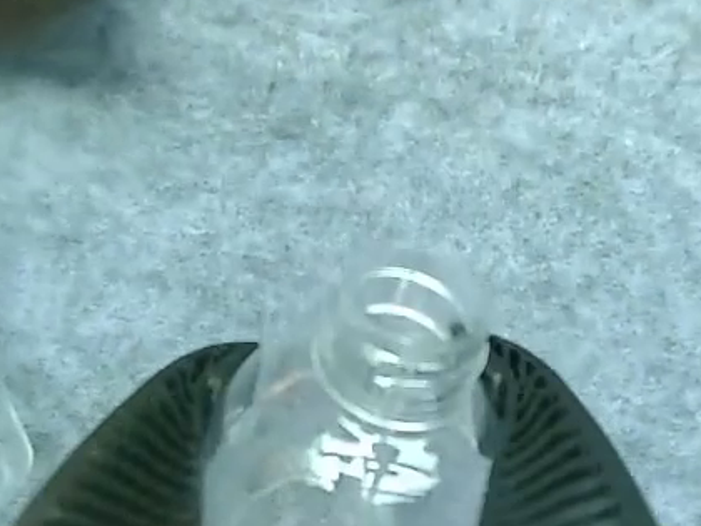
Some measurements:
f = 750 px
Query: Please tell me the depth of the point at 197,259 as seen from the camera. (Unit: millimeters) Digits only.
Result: 166
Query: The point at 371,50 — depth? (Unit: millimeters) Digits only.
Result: 149
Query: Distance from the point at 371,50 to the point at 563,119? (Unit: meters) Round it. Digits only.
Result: 0.04
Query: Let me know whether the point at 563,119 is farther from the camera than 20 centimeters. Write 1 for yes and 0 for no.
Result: 0
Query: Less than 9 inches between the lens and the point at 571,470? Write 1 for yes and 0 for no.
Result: 1
